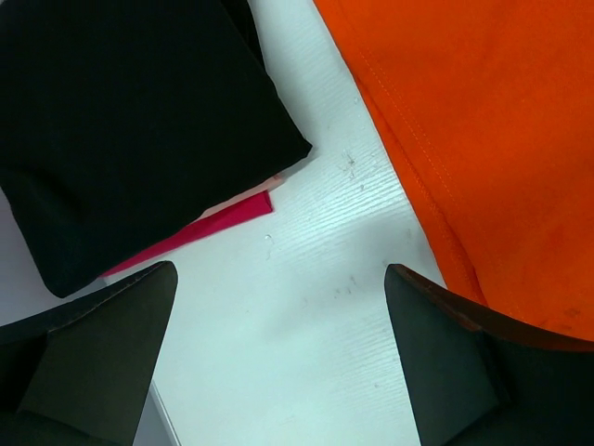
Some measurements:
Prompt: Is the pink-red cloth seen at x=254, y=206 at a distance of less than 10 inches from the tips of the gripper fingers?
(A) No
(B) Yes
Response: B

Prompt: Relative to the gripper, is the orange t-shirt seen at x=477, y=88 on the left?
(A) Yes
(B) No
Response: B

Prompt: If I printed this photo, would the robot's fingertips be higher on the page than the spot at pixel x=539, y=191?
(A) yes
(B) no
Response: B

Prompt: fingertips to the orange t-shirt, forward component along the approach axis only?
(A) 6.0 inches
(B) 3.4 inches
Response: A

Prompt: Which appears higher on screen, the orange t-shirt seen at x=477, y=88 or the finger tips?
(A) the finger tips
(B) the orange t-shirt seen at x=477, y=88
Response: B

